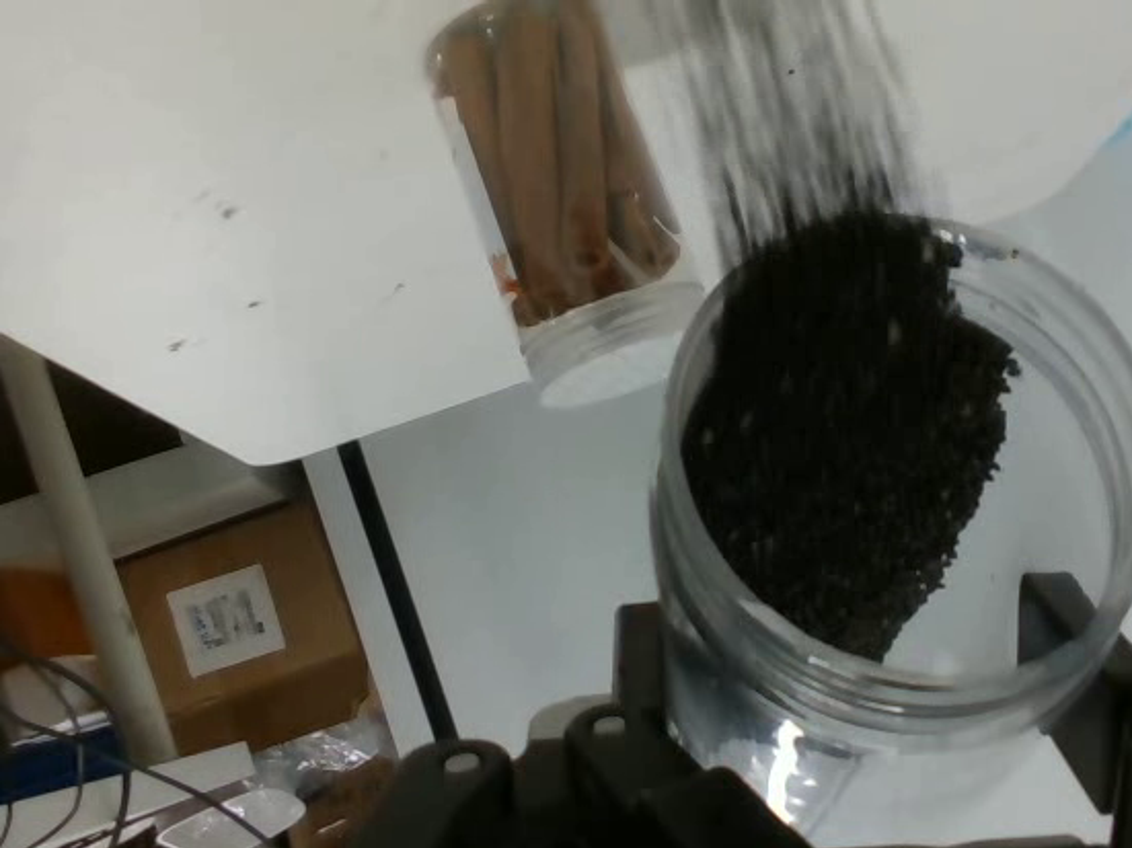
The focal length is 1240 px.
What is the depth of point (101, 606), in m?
1.12
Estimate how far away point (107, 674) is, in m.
1.11
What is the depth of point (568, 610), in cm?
116.1
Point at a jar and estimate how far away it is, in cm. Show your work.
Pixel: (578, 224)
Endpoints: (480, 225), (651, 162)
Size in pixels = √((651 - 480)² + (225 - 162)²) = 182 px
Actual size ≈ 5.8 cm
Distance from the camera = focal length × actual size / size in pixels = 1240 × 5.8 / 182 = 39.5 cm
